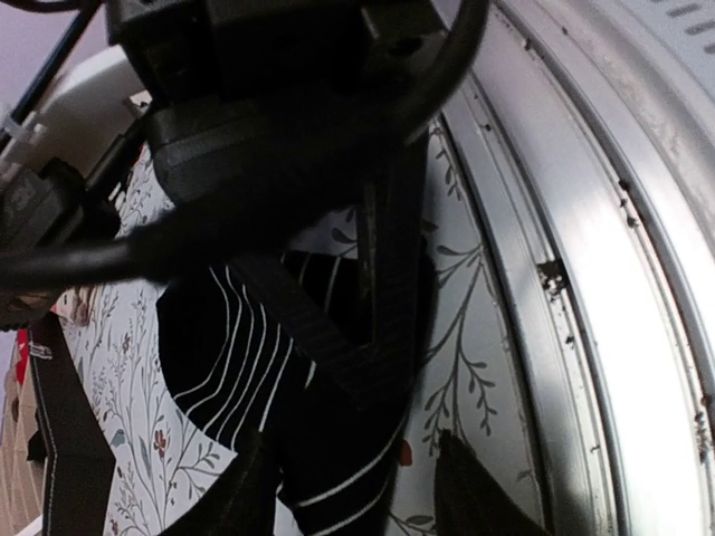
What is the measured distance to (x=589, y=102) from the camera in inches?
3.97

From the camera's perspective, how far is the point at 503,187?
0.368ft

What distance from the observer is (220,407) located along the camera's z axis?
0.152 metres

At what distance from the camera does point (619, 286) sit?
0.083 metres

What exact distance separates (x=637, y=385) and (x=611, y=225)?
0.144 ft

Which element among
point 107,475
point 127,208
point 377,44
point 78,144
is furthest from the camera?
point 127,208

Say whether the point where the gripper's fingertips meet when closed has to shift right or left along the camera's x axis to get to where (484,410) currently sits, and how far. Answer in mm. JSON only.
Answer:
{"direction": "right", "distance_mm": 35}

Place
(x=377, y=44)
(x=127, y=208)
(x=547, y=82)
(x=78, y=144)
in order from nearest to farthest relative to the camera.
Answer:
(x=377, y=44) < (x=78, y=144) < (x=547, y=82) < (x=127, y=208)

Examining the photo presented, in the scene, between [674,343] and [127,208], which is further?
[127,208]

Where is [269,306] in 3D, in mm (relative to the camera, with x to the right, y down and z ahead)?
(-19, 10, 85)

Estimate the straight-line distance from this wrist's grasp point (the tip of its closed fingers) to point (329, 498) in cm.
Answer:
2.6

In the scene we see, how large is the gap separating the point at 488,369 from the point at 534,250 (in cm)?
3.6

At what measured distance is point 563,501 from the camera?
2.90 inches

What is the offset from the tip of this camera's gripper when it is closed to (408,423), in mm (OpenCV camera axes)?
(16, -4, 12)

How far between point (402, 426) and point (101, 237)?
104 millimetres

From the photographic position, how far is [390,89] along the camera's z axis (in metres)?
0.081

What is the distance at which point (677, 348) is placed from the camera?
0.070 m

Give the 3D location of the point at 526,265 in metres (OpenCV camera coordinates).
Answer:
(0.049, 0.001, 0.101)

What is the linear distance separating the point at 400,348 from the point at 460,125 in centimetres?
8.4

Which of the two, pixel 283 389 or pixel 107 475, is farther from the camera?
pixel 107 475

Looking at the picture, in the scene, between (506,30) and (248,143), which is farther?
(506,30)

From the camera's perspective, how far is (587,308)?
0.087 meters

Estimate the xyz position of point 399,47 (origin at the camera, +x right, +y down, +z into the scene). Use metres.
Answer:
(0.009, -0.043, 0.067)

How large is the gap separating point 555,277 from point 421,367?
47mm

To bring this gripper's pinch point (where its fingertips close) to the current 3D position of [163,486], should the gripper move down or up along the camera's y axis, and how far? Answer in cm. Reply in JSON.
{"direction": "down", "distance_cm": 6.8}

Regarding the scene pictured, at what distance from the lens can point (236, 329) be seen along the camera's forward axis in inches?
6.37

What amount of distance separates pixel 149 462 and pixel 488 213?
8.48 inches
